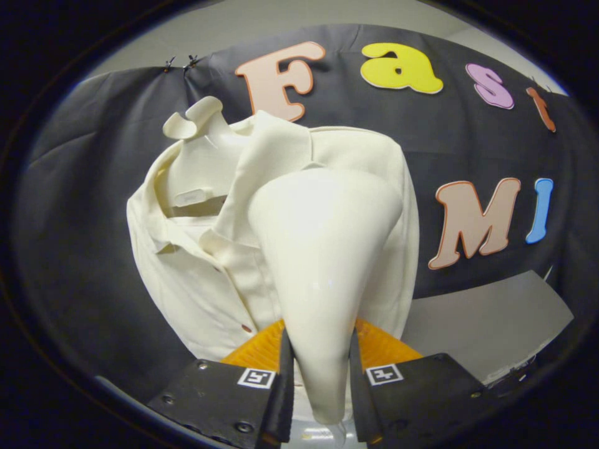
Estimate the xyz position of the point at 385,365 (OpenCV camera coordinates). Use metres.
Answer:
(0.038, 0.077, 0.065)

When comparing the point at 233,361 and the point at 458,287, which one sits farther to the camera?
the point at 458,287

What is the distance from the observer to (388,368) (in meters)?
0.06

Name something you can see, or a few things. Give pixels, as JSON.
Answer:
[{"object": "dark cloth wall", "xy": [81, 206]}, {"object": "garment steamer", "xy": [324, 262]}, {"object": "hanger", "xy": [193, 121]}]

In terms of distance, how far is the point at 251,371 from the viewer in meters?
0.06

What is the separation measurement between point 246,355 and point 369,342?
0.227ft

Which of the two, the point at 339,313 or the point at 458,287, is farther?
the point at 458,287

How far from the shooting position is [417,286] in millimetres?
509

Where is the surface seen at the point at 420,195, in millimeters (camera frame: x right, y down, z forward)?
(293, -85, 425)

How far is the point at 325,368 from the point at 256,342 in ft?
0.15

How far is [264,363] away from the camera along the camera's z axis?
0.07 meters

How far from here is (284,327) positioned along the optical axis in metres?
0.12

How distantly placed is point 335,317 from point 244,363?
0.06 metres

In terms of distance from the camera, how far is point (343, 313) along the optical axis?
9.7 centimetres

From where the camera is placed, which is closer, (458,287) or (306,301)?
(306,301)

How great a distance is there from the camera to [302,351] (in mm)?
95

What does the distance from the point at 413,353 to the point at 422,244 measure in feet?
1.57

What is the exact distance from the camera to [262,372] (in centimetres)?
6.2
